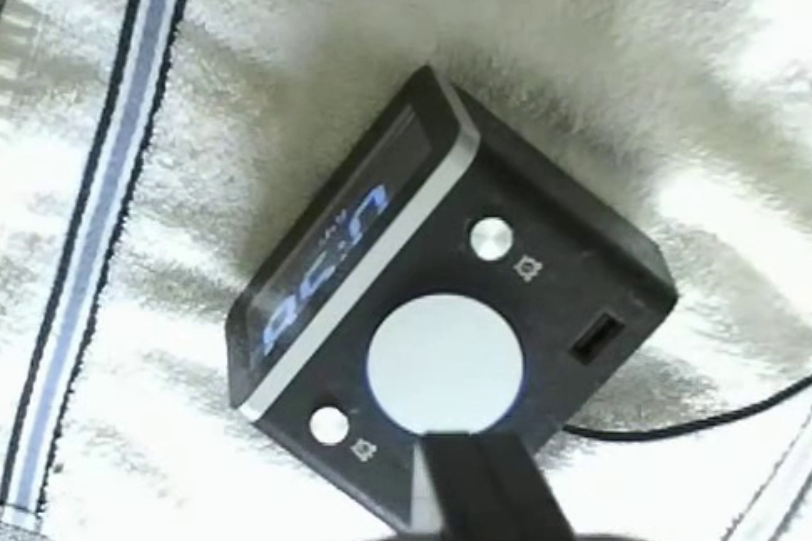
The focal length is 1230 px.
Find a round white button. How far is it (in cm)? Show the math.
Position in the image: (446, 358)
Edges: (366, 364), (522, 364)
Size in the image = 522 - 366 = 156 px
True size: about 3.9 cm
Depth = focal length * true size / size in the image = 1230 * 3.9 / 156 = 30.8 cm
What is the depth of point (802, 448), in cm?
37.4
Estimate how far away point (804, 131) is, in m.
0.339
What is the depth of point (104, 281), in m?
0.385
